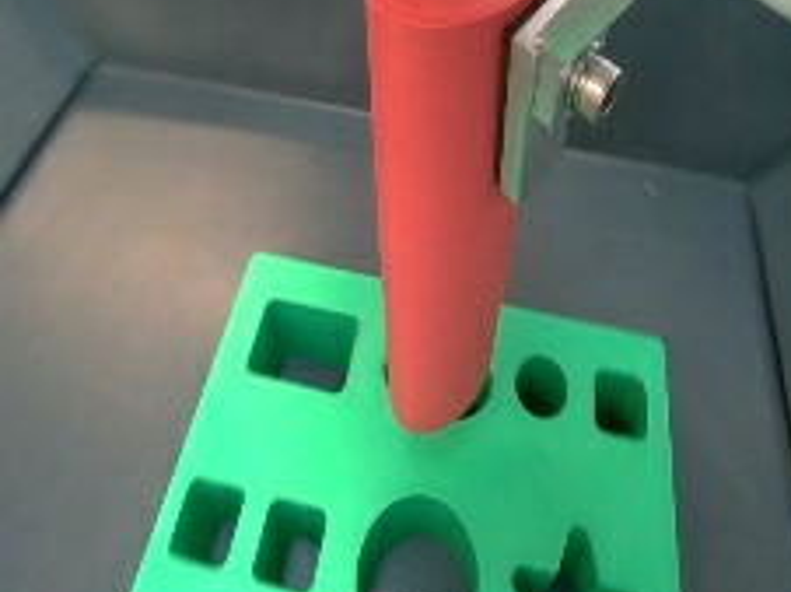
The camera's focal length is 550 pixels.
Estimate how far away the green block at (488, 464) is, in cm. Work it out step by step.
Physical size ≈ 23.2 cm
Edges: (180, 464), (670, 464)
Apparent size = 670 - 180 = 490 px
Distance from the camera = focal length · physical size / apparent size = 550 · 23.2 / 490 = 26.0 cm
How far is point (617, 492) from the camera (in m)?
0.253
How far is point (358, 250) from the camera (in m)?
0.376
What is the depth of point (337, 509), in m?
0.246
